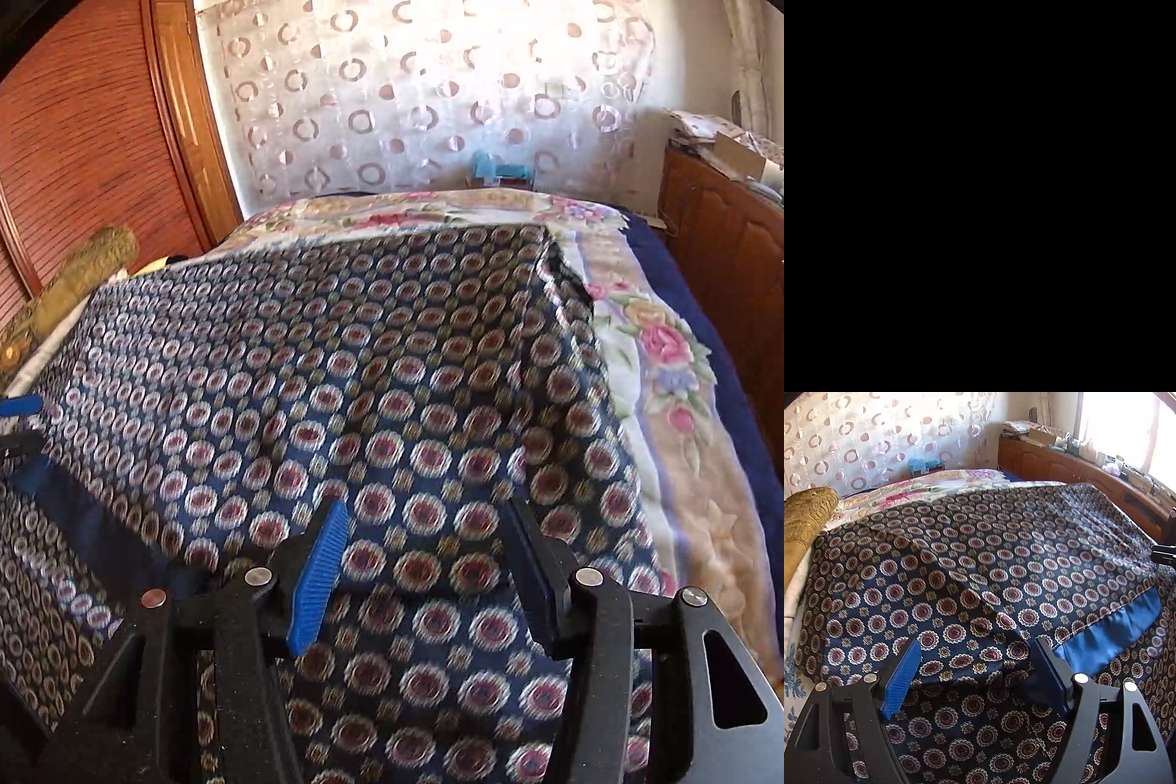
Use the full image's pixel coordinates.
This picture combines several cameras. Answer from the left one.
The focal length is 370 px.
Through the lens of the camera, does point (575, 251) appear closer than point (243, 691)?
No

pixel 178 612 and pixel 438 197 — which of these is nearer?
pixel 178 612

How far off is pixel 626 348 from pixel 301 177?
82.96 inches

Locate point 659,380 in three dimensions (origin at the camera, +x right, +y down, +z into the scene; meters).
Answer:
(0.460, -0.026, 0.530)

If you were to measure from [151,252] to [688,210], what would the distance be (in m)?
2.21

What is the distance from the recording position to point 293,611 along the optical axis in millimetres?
67

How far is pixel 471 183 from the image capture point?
1.71 meters

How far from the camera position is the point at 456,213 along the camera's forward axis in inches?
45.39

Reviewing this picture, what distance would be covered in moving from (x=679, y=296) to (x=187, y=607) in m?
1.04

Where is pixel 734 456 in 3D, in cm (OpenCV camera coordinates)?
(52.9, 9.2, 39.4)

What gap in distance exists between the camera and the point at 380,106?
157.8 centimetres

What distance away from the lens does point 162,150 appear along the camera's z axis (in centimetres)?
96.5

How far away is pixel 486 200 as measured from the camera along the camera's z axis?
47.56 inches

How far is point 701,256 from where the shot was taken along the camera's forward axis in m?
1.12

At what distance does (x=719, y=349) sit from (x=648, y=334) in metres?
0.18

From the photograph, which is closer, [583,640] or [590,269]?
[583,640]

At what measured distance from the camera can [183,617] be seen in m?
0.06
